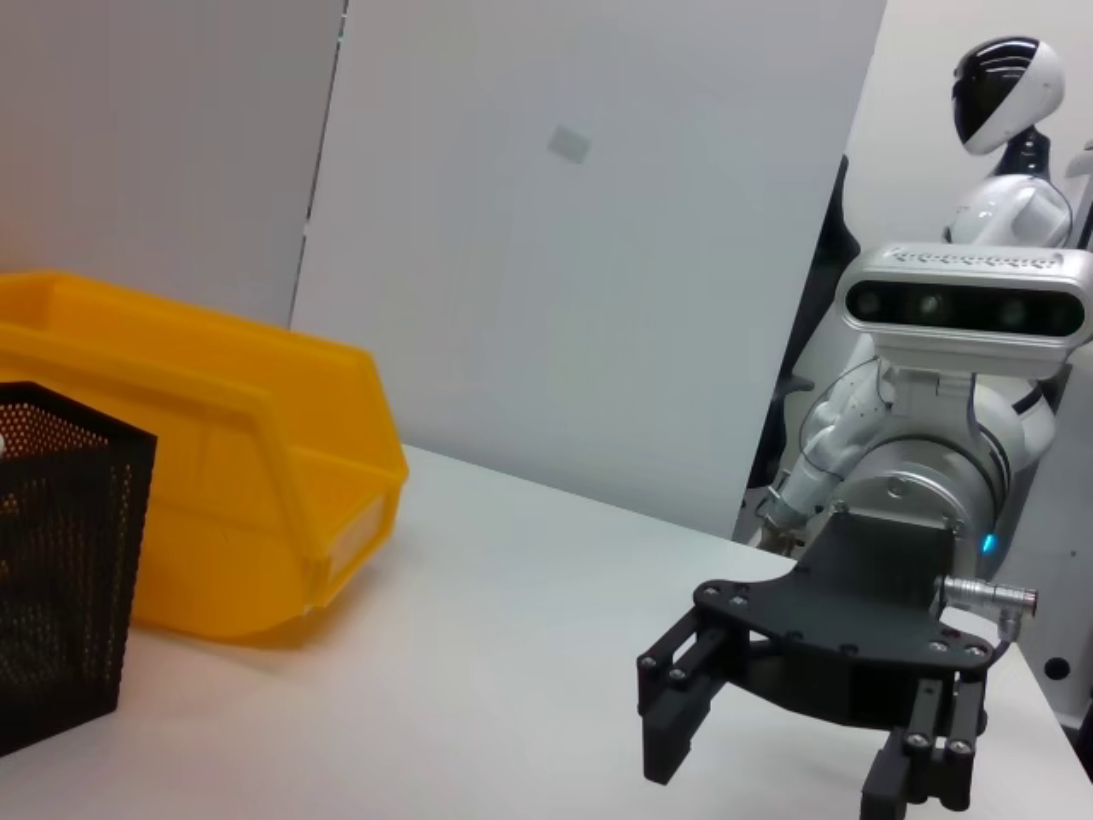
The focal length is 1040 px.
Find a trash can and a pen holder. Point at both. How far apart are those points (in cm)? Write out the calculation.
Trash can: pixel (222, 496), depth: about 44.0 cm
Pen holder: pixel (60, 581), depth: about 35.4 cm
Gap across the image: about 3.6 cm
Depth gap = 44.0 - 35.4 = 8.6 cm
Total distance = sqrt(gap across the image^2 + depth gap^2) = sqrt(3.6^2 + 8.6^2) = 9.3 cm
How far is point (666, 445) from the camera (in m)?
0.838
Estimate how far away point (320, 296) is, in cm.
86.6
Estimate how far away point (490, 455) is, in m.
0.865
